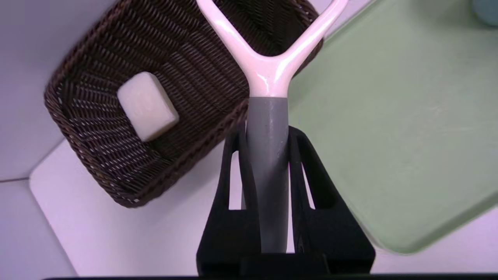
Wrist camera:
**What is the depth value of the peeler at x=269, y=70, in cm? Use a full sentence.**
The peeler at x=269, y=70 appears at a camera distance of 12 cm.

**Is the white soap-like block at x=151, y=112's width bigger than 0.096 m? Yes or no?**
No

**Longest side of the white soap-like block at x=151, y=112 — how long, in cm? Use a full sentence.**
The span of the white soap-like block at x=151, y=112 along its longest direction is 9 cm.

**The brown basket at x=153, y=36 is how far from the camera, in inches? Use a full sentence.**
Measured from the camera, the brown basket at x=153, y=36 is 13 in away.

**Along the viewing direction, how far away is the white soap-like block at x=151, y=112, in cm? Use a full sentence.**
Looking through the camera, the white soap-like block at x=151, y=112 is about 34 cm away.

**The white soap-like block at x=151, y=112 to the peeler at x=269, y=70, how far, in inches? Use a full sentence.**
Between the white soap-like block at x=151, y=112 and the peeler at x=269, y=70, the distance is 10 in.

